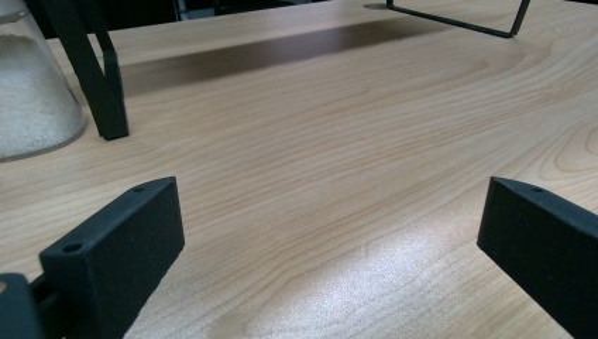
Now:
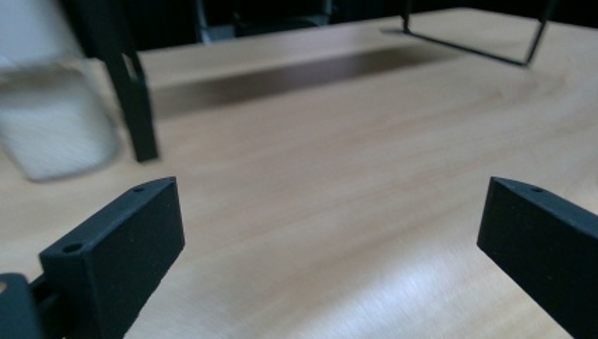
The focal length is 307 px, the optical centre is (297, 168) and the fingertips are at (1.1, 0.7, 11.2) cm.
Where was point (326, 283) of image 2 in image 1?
[308, 256]
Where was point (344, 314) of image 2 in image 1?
[328, 287]
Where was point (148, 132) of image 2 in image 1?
[118, 109]
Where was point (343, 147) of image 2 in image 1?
[327, 120]
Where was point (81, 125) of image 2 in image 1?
[39, 100]
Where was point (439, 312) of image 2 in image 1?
[428, 281]
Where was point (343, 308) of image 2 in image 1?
[327, 281]
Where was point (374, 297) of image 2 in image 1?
[359, 268]
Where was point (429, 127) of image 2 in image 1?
[416, 99]
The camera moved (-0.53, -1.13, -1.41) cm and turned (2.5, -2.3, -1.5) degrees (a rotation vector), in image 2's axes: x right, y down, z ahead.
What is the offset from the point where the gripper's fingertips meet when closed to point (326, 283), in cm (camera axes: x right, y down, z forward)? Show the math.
In image 1: (308, 256)
Lens distortion: small
Corrected for the turn = (308, 256) rotated by (-2.5, 2.3, 1.5) degrees = (318, 271)
Parallax in y = 271 − 283 = -12 px
Pixels from centre = 271 − 168 = 103 px
Depth = (focal length × move down − pixels from centre × move ahead) / parallax = (307 × (-1.13) − 103 × (-1.41)) / (-12) = (-346.91 − (-145.23)) / (-12) = -201.68 / (-12) = 16.8 cm
Right of the camera = (x − centre x) × depth / focal length = (326 − 297) × 16.8 / 307 = 1.6 cm
Down from the camera = (y − centre y) × depth / focal length = (283 − 168) × 16.8 / 307 = 6.3 cm
From the fingertips = (right, down, depth) − fingertips = (1.6, 6.3, 16.8) − (1.1, 0.7, 11.2) = (0.5, 5.6, 5.6) cm
Between the fingers? no
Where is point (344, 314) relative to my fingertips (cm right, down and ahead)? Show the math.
In image 1: (328, 287)
Lens distortion: small
Corrected for the turn = (328, 287) rotated by (-2.5, 2.3, 1.5) degrees = (338, 304)
Parallax in y = 304 − 314 = -10 px
Pixels from centre = 304 − 168 = 136 px
Depth = (focal length × move down − pixels from centre × move ahead) / parallax = (307 × (-1.13) − 136 × (-1.41)) / (-10) = (-346.91 − (-191.76)) / (-10) = -155.15 / (-10) = 15.5 cm
Right of the camera = (x − centre x) × depth / focal length = (344 − 297) × 15.5 / 307 = 2.4 cm
Down from the camera = (y − centre y) × depth / focal length = (314 − 168) × 15.5 / 307 = 7.4 cm
From the fingertips = (right, down, depth) − fingertips = (2.4, 7.4, 15.5) − (1.1, 0.7, 11.2) = (1.3, 6.7, 4.3) cm
Between the fingers? no
